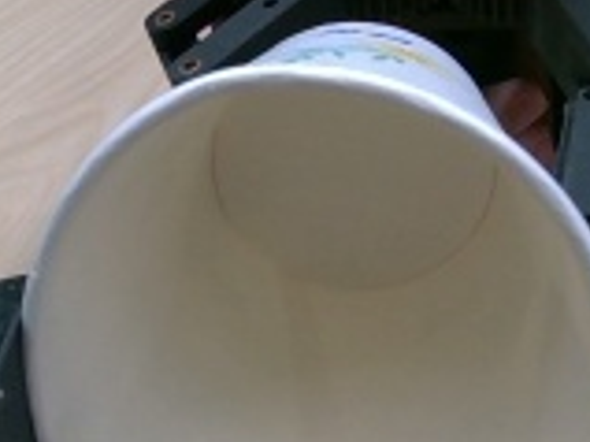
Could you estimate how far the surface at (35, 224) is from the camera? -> I'd say 11.1 inches.
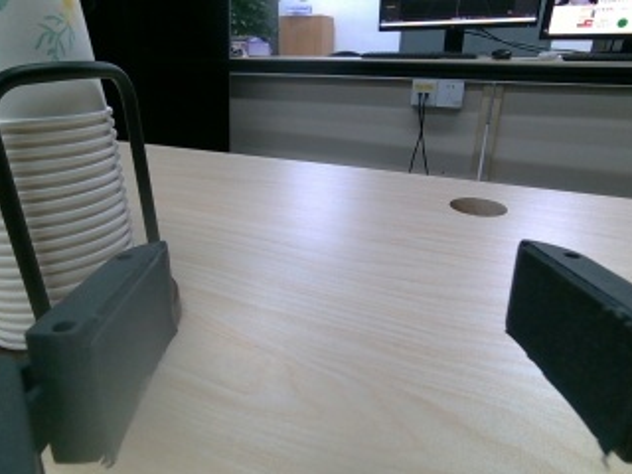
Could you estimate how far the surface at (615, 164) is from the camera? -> I'd say 53.4 inches.
